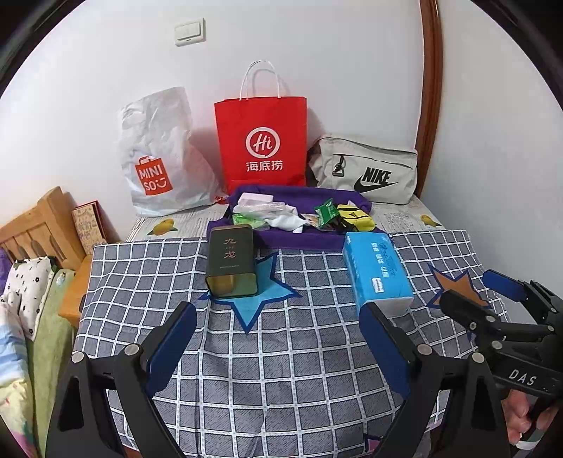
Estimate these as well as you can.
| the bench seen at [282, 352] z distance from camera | 11 inches. |
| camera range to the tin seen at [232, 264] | 13 inches. |
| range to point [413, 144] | 26 inches. |
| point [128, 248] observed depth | 16 inches. |
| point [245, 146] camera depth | 20 inches. |
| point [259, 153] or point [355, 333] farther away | Point [259, 153]. |
